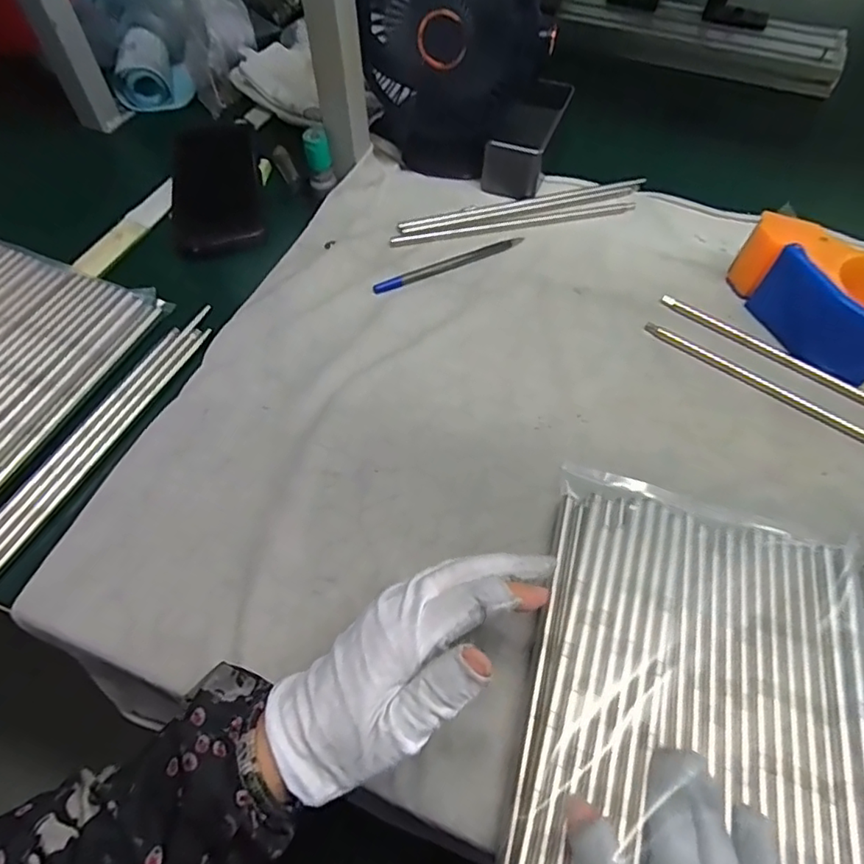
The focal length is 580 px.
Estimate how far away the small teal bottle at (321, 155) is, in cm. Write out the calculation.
Opposite edges: (312, 126), (325, 192)
True span across the line of sight ≈ 6.0 cm
Span in the image = √((325 − 312)² + (192 − 126)²) = 67 px
Depth = focal length × true span / span in the image = 580 × 6.0 / 67 = 51.9 cm
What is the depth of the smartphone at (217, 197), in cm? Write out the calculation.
Opposite edges: (217, 122), (217, 254)
True span across the line of sight ≈ 12.1 cm
Span in the image = 254 − 122 = 132 px
Depth = focal length × true span / span in the image = 580 × 12.1 / 132 = 53.2 cm
